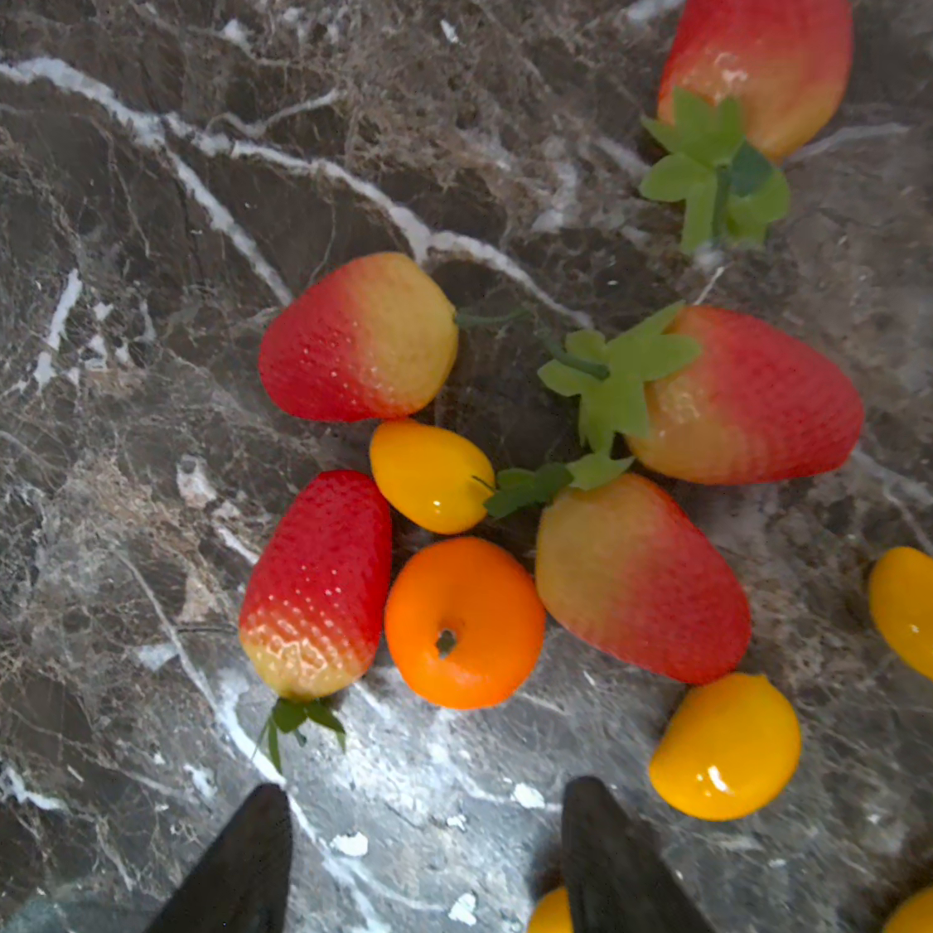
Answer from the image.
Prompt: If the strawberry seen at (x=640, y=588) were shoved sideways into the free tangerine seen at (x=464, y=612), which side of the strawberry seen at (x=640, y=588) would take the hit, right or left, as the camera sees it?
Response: left

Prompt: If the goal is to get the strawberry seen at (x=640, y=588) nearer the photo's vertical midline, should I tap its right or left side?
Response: right

